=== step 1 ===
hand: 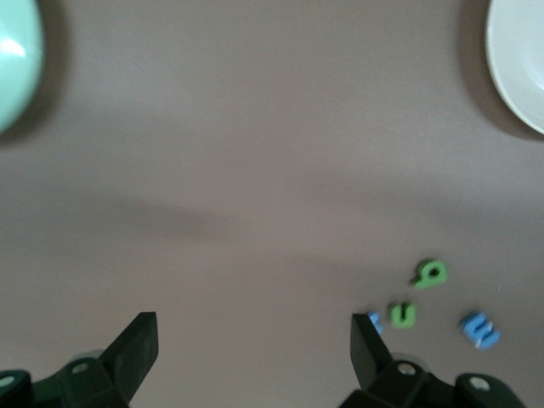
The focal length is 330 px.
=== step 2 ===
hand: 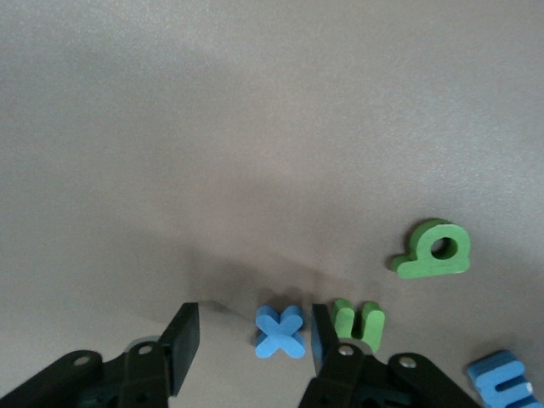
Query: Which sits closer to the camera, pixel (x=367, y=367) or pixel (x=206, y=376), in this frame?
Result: pixel (x=367, y=367)
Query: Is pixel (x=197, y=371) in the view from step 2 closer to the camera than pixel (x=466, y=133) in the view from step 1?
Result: Yes
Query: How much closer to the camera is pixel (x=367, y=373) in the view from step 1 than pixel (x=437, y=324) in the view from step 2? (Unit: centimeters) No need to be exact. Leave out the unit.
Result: 4
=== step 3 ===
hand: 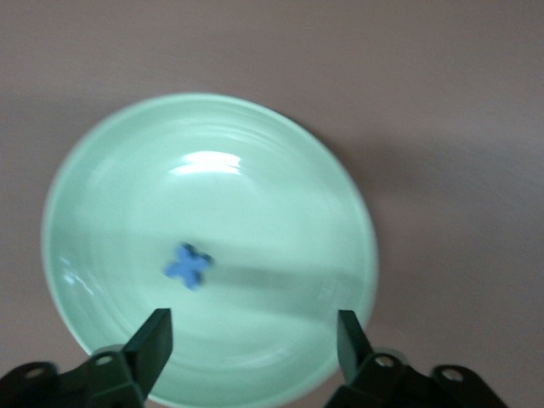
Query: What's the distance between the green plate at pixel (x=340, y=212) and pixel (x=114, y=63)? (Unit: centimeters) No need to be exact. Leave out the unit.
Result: 16
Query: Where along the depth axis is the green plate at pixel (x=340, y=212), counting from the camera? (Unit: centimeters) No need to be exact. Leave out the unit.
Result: 19
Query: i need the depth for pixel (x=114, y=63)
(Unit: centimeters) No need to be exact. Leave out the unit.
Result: 20
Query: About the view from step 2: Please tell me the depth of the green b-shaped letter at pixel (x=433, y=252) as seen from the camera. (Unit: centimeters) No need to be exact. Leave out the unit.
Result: 15
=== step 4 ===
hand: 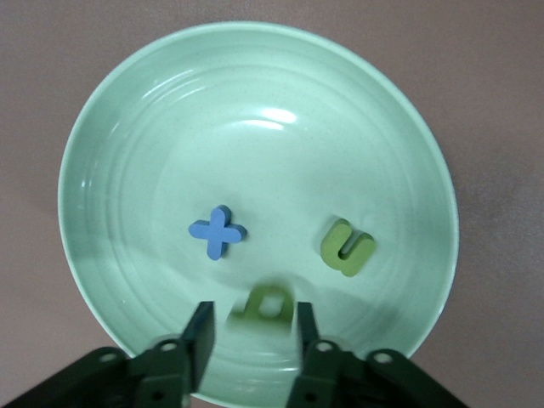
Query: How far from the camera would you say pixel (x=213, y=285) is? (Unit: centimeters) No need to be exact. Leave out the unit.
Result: 19
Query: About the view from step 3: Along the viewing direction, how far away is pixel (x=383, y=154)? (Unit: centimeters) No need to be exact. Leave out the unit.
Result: 20
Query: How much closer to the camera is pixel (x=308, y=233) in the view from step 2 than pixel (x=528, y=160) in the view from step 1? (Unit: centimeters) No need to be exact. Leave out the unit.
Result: 16
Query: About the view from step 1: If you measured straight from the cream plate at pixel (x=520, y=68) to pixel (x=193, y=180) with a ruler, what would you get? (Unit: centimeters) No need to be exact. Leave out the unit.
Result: 30
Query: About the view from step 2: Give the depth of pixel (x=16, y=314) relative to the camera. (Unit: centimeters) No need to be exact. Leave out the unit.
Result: 16
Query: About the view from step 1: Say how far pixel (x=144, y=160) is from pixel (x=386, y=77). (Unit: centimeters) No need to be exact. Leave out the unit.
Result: 23
